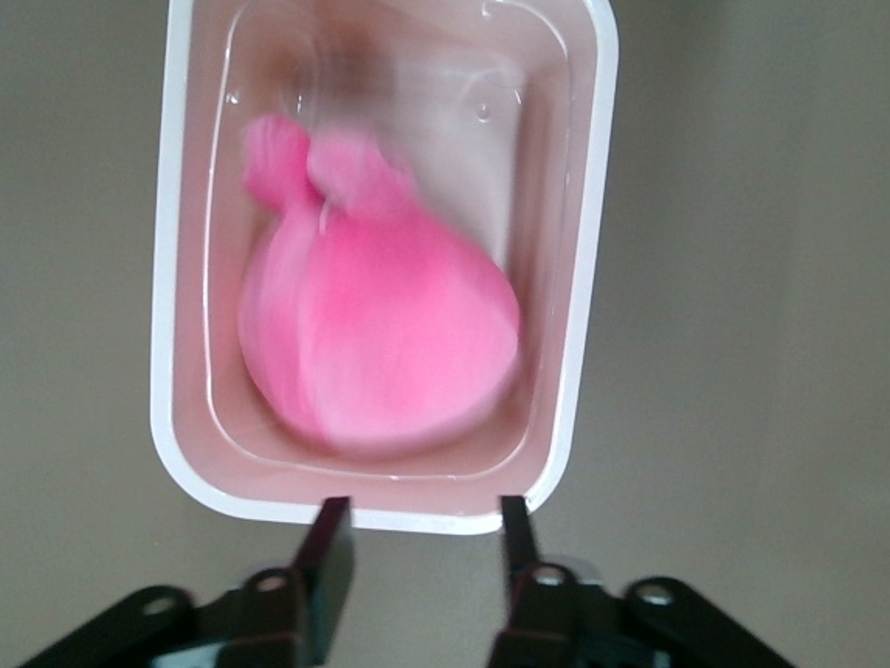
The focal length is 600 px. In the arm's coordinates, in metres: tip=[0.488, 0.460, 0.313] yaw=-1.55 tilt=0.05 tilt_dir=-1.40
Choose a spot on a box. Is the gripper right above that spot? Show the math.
Box: at (591, 213)
Going straight down, the gripper lands at: (427, 343)
Gap right in the image: about 0.094 m
Gap up in the image: about 0.093 m
Image right, in the arm's axes = (cos(yaw), sin(yaw)) = (cos(-1.55), sin(-1.55)) = (0.021, -1.000)
Image up, in the arm's axes = (-sin(yaw), cos(yaw)) = (1.000, 0.021)
Move = gap right * image right + gap up * image up = 0.094 * (0.021, -1.000) + 0.093 * (1.000, 0.021) = (0.095, -0.092) m
New position = tip + move = (0.488, 0.460) + (0.095, -0.092) = (0.583, 0.368) m
Length of the move = sqrt(0.095^2 + (-0.092)^2) = 0.132 m
Lined up (within 0.02 m)? 0.132 >= 0.02, so no
